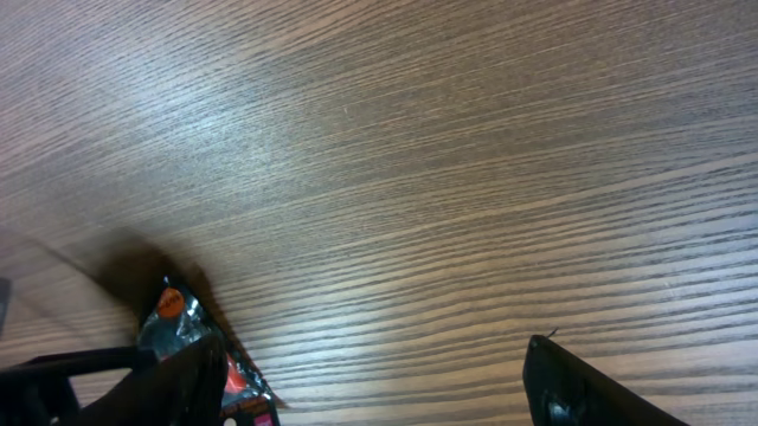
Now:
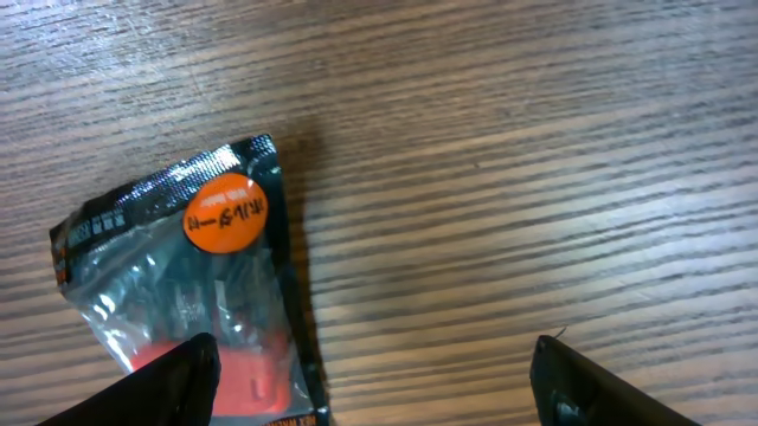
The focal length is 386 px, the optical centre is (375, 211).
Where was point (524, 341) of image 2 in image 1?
[397, 347]
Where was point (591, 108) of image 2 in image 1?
[392, 230]
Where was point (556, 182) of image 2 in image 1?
[387, 262]
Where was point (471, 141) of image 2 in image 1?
[344, 245]
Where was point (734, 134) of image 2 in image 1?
[463, 239]
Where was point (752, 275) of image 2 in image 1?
[509, 311]
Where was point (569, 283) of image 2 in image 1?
[410, 313]
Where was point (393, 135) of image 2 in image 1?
[312, 243]
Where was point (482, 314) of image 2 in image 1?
[371, 330]
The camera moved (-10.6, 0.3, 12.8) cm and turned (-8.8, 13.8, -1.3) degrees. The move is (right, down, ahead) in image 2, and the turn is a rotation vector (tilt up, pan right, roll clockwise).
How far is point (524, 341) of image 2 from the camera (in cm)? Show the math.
Same point in image 1: (397, 347)
Lens distortion: small
Without the rotation = (397, 347) rotated by (8.8, -13.8, 1.3) degrees = (302, 284)
Parallax in x = 302 - 524 = -222 px
Pixels from centre = 302 - 375 = -73 px
Depth = (focal length * move right - pixels from centre * move ahead) / parallax = (386 * (-10.6) - (-73) * 12.8) / (-222) = (-4091.6 - (-934.4)) / (-222) = -3157.2 / (-222) = 14.2 cm
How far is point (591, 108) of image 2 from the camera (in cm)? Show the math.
Same point in image 1: (392, 230)
Lens distortion: small
Without the rotation = (392, 230) rotated by (8.8, -13.8, 1.3) degrees = (298, 169)
Parallax in x = 298 - 591 = -293 px
Pixels from centre = 298 - 375 = -77 px
Depth = (focal length * move right - pixels from centre * move ahead) / parallax = (386 * (-10.6) - (-77) * 12.8) / (-293) = (-4091.6 - (-985.6)) / (-293) = -3106 / (-293) = 10.6 cm
